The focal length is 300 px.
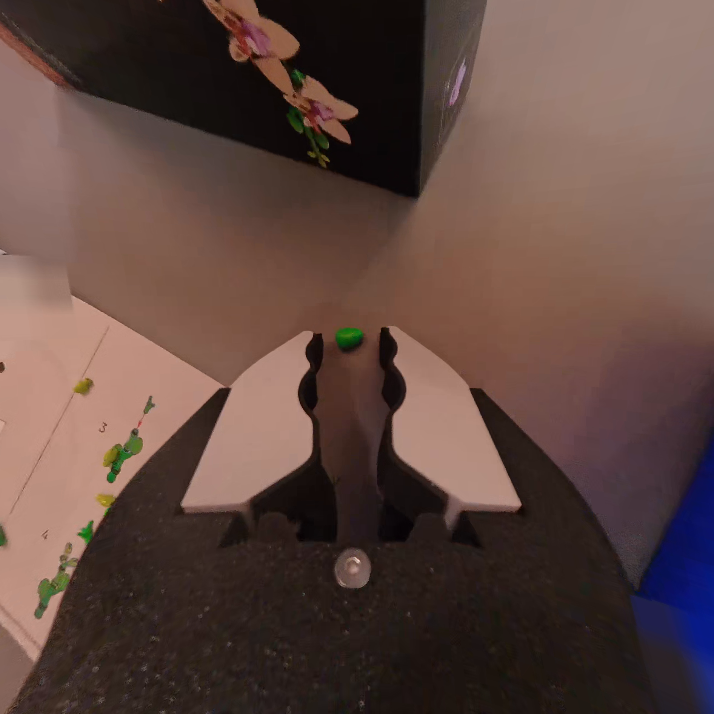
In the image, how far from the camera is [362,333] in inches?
5.66

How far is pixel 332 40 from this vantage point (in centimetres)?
8.9

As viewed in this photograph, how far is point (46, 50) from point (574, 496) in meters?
0.308

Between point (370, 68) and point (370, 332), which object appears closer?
point (370, 68)

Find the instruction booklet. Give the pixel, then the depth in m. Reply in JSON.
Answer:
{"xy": [71, 427], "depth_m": 0.171}

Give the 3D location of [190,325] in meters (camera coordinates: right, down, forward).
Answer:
(-0.091, -0.017, 0.165)

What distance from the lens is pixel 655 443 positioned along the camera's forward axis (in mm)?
122

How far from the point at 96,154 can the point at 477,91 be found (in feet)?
0.737

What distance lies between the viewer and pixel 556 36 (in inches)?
5.77

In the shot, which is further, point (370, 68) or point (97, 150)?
point (97, 150)

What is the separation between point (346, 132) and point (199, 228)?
0.098 metres

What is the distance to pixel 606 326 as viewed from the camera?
13.0 centimetres

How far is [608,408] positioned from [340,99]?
15.9 centimetres

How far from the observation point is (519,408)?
0.133m

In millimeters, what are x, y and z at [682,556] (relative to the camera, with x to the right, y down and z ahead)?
(114, 70, 107)

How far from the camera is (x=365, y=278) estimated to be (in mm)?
151

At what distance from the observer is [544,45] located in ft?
0.483

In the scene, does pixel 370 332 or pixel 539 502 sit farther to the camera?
pixel 370 332
